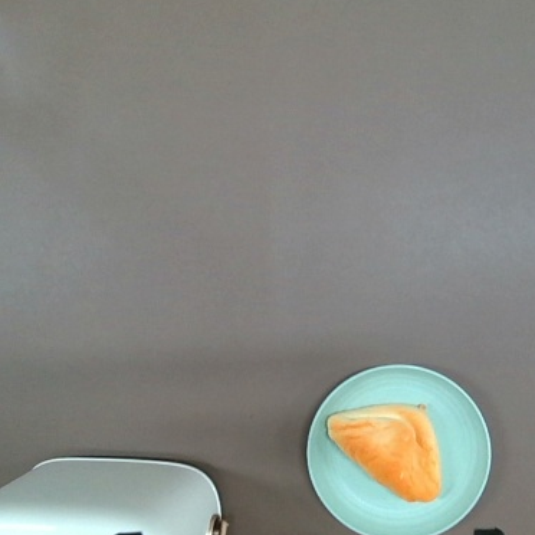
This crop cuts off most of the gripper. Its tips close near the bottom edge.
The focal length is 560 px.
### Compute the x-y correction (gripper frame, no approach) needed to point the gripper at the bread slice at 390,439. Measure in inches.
right: 2.0, down: 4.3

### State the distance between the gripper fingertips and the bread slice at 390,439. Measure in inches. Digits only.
17.1

